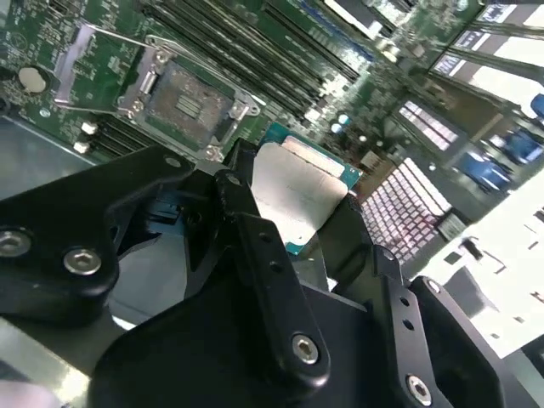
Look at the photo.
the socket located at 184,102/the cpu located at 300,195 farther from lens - the socket
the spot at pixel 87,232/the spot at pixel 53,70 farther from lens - the spot at pixel 53,70
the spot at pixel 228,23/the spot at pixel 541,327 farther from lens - the spot at pixel 541,327
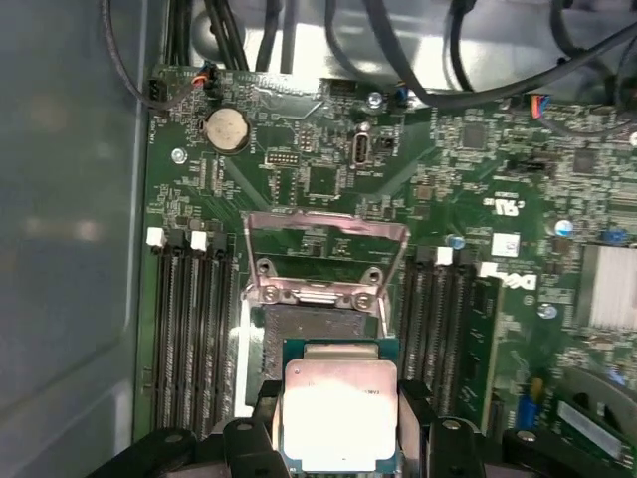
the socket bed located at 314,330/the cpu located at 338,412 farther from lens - the socket bed
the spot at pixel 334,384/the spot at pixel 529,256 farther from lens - the spot at pixel 529,256
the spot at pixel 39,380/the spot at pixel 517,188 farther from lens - the spot at pixel 517,188
